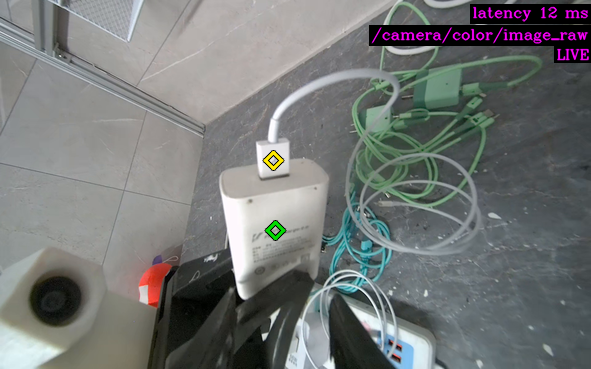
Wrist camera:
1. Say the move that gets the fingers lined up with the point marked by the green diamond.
Roughly 0.002m to the left and 0.033m up.
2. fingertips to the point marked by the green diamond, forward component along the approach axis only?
About 0.008m along the axis.
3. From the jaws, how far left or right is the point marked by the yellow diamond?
About 0.003m to the left.
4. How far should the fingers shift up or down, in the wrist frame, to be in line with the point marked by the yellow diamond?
Estimate: 0.057m up.
